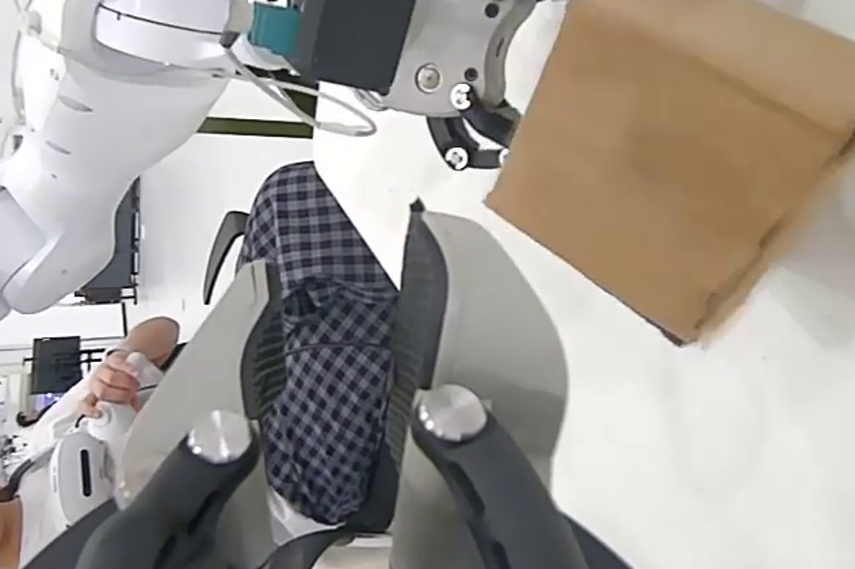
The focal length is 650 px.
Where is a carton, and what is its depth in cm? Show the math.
Position in the image: (703, 134)
Endpoints: (557, 38), (805, 216)
Apparent size = √((805 − 557)² + (216 − 38)²) = 305 px
Physical size ≈ 8.2 cm
Depth = focal length × physical size / apparent size = 650 × 8.2 / 305 = 17.5 cm
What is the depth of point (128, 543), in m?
0.072
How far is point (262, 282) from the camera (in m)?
0.121
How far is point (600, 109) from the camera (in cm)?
18.1
